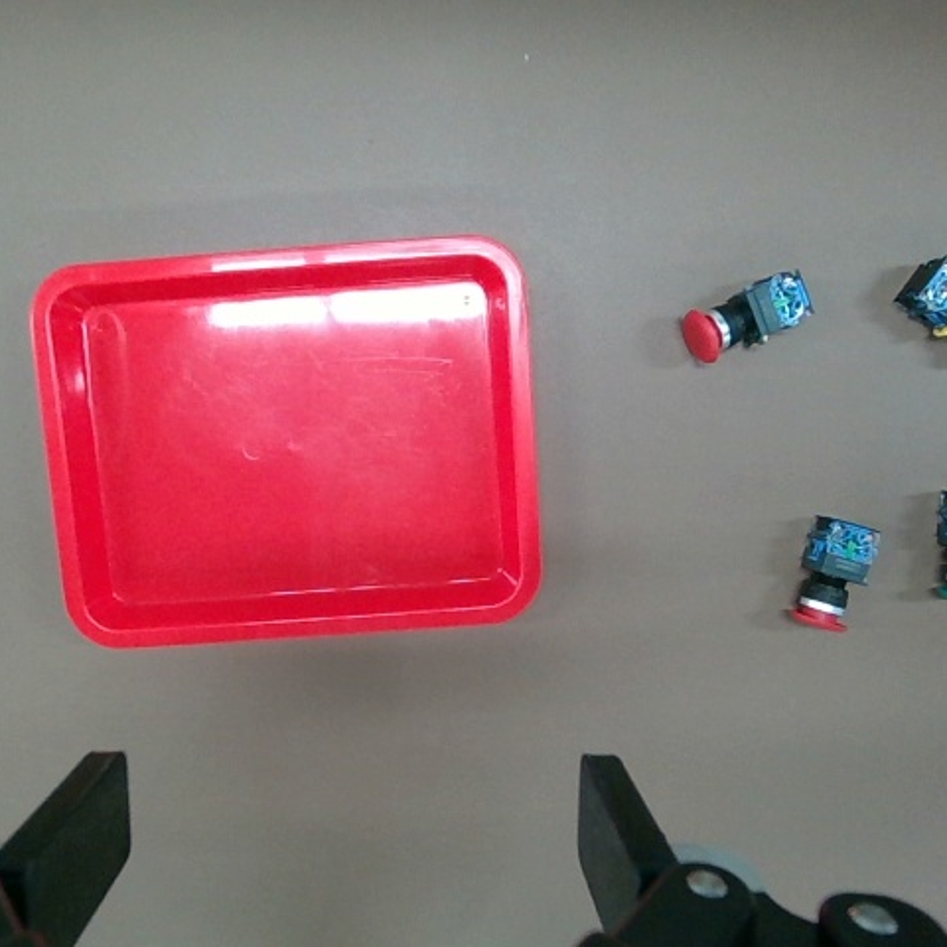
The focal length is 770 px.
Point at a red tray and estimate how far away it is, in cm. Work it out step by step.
Pixel: (291, 433)
Opposite edges: (47, 460), (531, 425)
Apparent span = √((531 − 47)² + (460 − 425)²) = 485 px
True span ≈ 33.1 cm
Distance = focal length × true span / apparent span = 770 × 33.1 / 485 = 52.6 cm
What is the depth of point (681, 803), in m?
0.579
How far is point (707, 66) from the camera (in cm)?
51.4
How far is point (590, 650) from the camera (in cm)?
56.5
